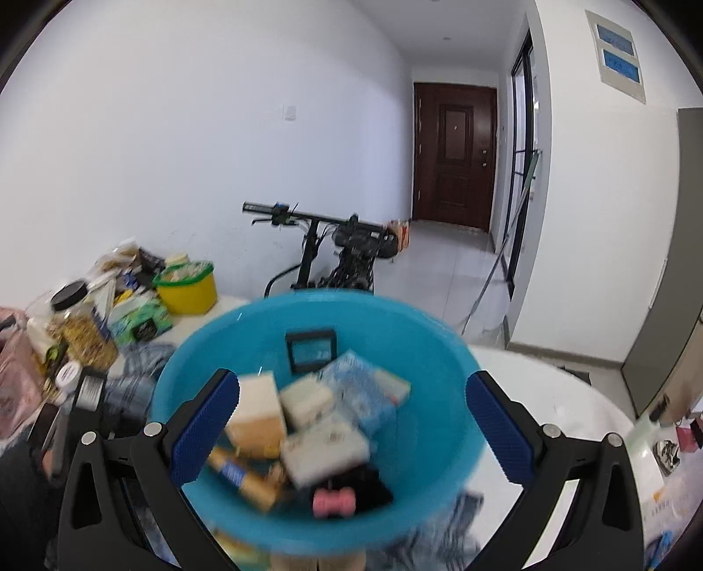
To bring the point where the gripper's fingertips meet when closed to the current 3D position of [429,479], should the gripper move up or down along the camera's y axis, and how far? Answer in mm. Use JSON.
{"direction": "down", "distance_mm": 111}

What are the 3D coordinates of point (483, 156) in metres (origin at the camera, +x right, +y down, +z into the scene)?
(1.872, -1.936, 3.113)

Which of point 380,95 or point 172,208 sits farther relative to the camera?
point 380,95

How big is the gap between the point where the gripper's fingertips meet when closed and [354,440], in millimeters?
129

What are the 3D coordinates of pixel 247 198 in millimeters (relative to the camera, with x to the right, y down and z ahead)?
(-434, -404, 1036)

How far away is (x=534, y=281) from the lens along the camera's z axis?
119.8 centimetres

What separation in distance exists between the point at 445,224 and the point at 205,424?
4222mm

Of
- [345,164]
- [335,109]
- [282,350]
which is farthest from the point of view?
[345,164]

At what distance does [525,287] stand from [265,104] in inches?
63.39

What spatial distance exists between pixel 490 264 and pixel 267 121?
2.550 meters

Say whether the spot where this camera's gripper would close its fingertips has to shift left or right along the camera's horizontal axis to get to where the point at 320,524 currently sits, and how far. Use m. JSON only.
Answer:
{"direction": "left", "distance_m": 0.020}

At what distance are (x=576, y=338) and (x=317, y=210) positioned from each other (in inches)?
70.22

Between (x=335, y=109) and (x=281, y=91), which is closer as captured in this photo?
(x=281, y=91)

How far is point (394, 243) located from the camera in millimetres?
2721

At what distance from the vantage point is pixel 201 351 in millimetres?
294

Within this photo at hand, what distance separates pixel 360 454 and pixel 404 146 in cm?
358.6

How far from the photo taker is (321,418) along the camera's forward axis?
0.269 metres

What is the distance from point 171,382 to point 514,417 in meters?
0.296

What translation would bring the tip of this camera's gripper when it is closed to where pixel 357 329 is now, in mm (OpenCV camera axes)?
(10, 14, 255)

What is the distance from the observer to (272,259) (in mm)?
1284

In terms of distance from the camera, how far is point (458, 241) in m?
3.271

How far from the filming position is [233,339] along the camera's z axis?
1.111 feet

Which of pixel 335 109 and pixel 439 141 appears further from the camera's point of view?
pixel 439 141

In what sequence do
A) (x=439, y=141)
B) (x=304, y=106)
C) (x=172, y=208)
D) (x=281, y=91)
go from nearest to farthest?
(x=172, y=208) < (x=281, y=91) < (x=304, y=106) < (x=439, y=141)

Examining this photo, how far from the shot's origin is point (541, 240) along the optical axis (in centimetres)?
109.2

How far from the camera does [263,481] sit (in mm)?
184

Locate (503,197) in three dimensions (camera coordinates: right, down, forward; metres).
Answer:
(1.823, -1.141, 2.699)
